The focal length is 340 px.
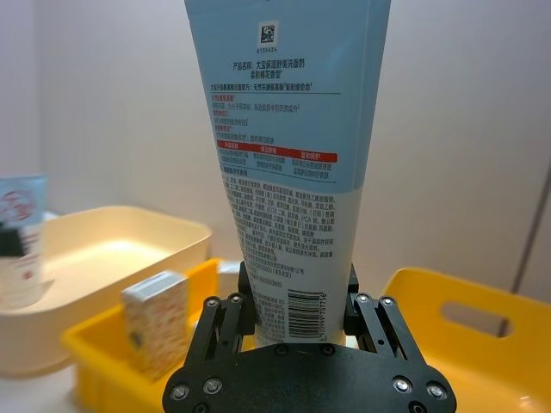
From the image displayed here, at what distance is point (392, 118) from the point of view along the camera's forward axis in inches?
17.38

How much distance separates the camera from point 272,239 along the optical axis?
13.2cm

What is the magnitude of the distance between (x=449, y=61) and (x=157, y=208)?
21.41 inches

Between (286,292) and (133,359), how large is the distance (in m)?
0.284

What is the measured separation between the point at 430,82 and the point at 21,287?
1.930ft

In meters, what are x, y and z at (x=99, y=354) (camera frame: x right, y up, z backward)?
(-0.153, -0.128, -0.290)

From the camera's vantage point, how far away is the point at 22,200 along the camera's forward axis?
0.432 metres

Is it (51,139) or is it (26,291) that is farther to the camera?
(51,139)

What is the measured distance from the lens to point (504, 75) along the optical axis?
0.381 meters

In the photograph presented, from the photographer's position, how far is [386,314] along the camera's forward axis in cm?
14.2

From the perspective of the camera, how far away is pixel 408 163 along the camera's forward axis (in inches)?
17.42

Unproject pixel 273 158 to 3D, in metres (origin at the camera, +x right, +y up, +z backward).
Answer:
(-0.001, 0.017, -0.119)

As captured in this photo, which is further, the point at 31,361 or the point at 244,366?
the point at 31,361

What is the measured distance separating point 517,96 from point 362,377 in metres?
0.406

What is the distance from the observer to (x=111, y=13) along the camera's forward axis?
0.621 metres

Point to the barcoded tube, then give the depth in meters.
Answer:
(288, 155), 0.115 meters

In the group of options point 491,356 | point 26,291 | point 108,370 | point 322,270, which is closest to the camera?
point 322,270

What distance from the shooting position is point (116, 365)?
28.0cm
